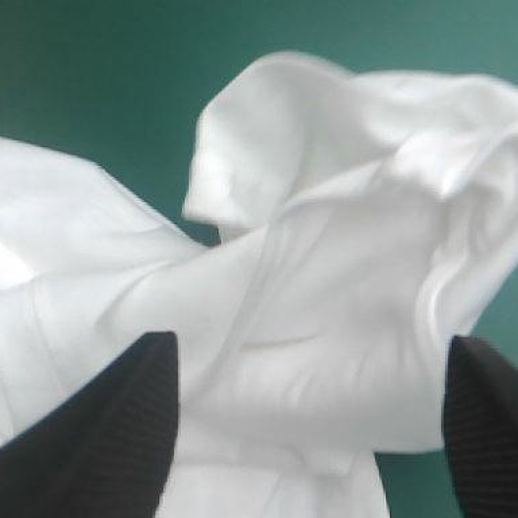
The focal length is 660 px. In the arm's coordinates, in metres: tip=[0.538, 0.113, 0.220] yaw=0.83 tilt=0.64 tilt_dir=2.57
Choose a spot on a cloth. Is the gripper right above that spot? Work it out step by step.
Cloth: at (377, 203)
Spot straight below the gripper: (343, 385)
Error right in the picture ≈ 0.011 m
Error up in the picture ≈ 0.059 m
Picture right, in the arm's axes = (cos(yaw), sin(yaw)) = (cos(0.83), sin(0.83)) = (0.675, 0.738)
Picture up, in the arm's axes = (-sin(yaw), cos(yaw)) = (-0.738, 0.675)
Move = error right × picture right + error up × picture up = 0.011 × (0.675, 0.738) + 0.059 × (-0.738, 0.675) = (-0.036, 0.048) m
New position = tip + move = (0.538, 0.113) + (-0.036, 0.048) = (0.502, 0.161) m
Length of the move = √((-0.036)² + 0.048²) = 0.060 m
Lined up (within 0.02 m)? 0.060 ≥ 0.02, so no
